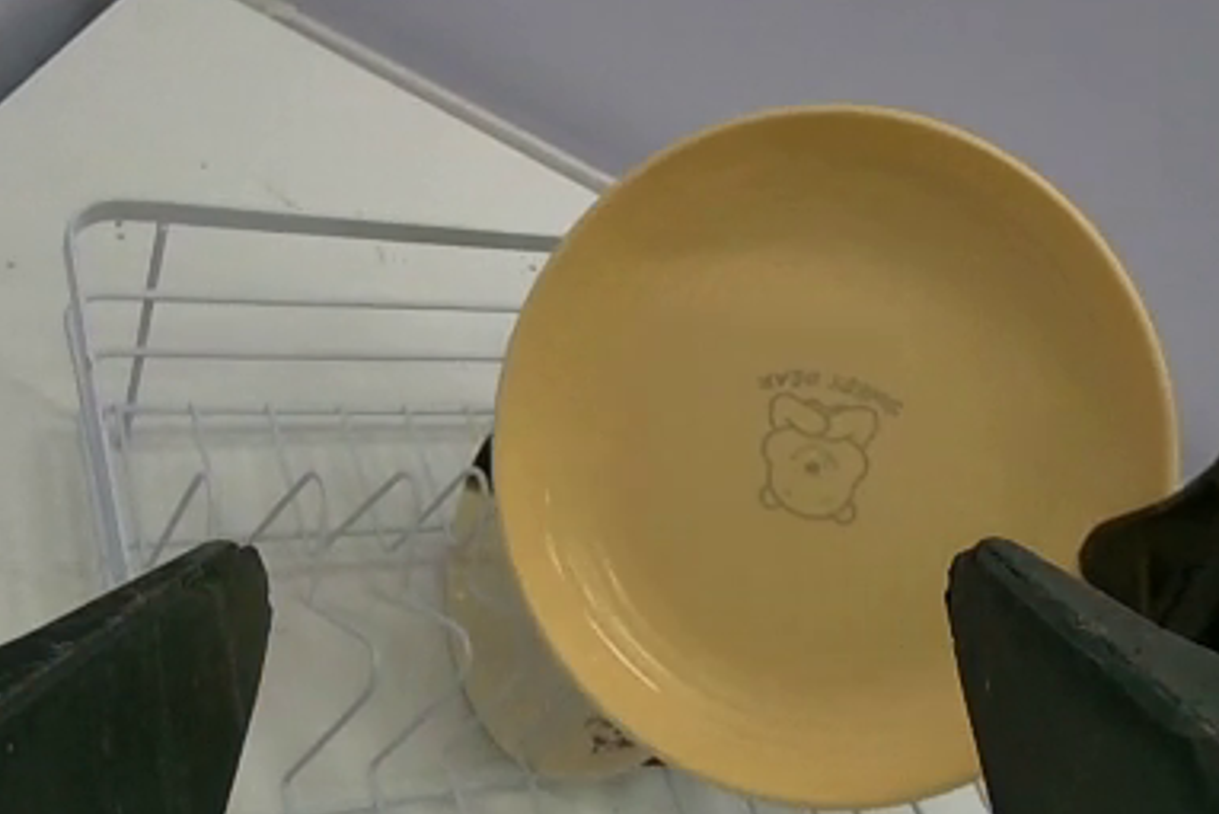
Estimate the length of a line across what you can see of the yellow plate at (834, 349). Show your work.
True size ≈ 18.9 cm
Edge pixels: (621, 723), (1010, 158)
Apparent size = √((1010 - 621)² + (723 - 158)²) = 686 px
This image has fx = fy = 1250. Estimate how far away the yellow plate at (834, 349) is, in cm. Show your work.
Depth = focal length · true size / apparent size = 1250 · 18.9 / 686 = 34.4 cm
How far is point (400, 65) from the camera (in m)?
0.742
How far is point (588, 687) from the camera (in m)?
0.360
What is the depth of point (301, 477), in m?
0.519
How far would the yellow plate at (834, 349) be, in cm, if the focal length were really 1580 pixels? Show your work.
Depth = focal length · true size / apparent size = 1580 · 18.9 / 686 = 43.5 cm
